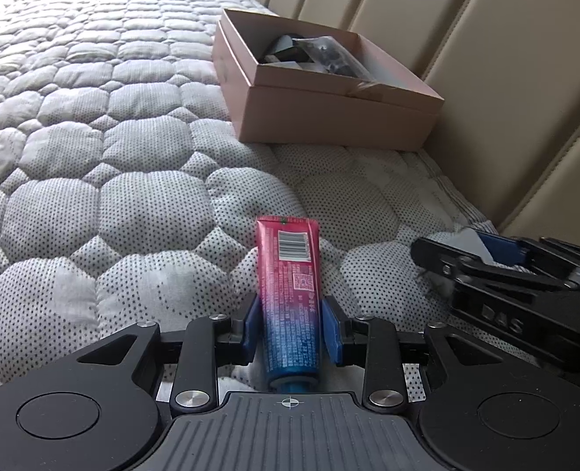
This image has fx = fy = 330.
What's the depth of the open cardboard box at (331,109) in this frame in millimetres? approximately 255 mm
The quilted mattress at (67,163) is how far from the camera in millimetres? approximately 190 mm
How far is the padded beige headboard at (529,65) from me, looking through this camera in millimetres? approximately 212 mm
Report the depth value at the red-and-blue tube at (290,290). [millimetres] approximately 143 mm
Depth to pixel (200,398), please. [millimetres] approximately 63 mm
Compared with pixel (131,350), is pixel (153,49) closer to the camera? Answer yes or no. no
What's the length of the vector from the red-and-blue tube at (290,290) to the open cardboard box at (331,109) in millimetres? approximately 173 mm
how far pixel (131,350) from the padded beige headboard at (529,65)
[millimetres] approximately 349 mm
